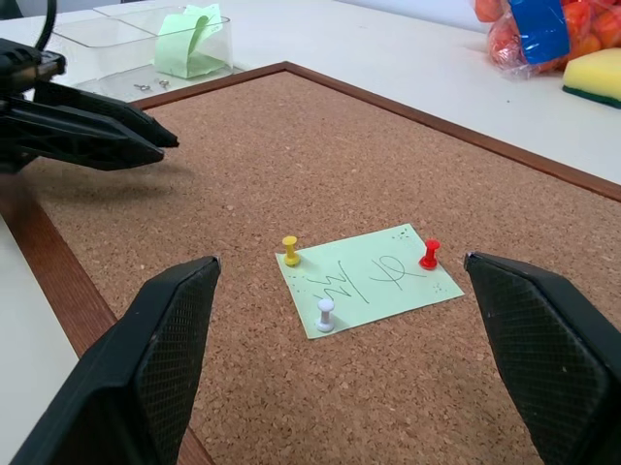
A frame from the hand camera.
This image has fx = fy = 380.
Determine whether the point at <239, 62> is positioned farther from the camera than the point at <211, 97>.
Yep

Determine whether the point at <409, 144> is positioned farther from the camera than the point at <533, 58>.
Nope

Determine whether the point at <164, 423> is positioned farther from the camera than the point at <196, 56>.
Nope

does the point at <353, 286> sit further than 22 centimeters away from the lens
Nope

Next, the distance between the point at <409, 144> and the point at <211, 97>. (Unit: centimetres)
17.7

